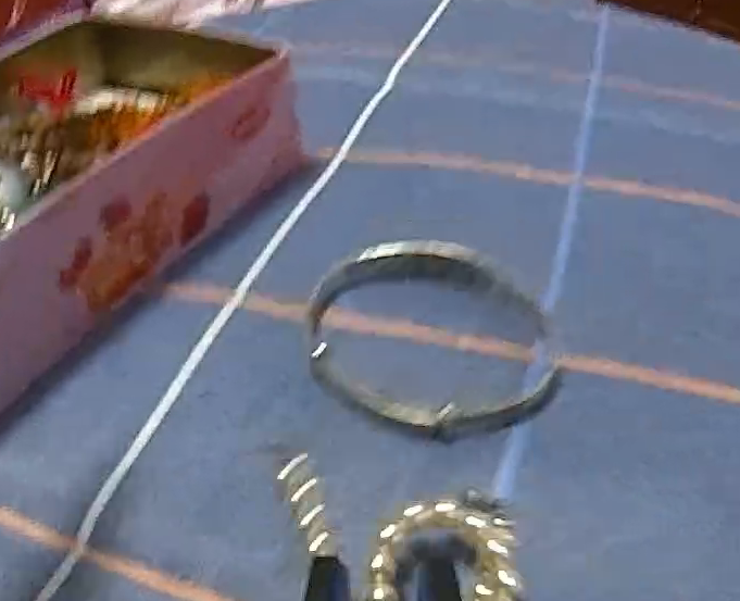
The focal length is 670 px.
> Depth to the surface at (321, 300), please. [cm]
20.1 cm.
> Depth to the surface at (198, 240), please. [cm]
23.0 cm.
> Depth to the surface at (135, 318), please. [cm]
20.3 cm.
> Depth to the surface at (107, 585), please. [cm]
13.5 cm.
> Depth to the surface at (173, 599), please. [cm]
13.2 cm.
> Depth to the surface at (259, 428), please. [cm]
16.7 cm.
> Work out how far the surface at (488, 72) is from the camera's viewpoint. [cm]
30.5 cm.
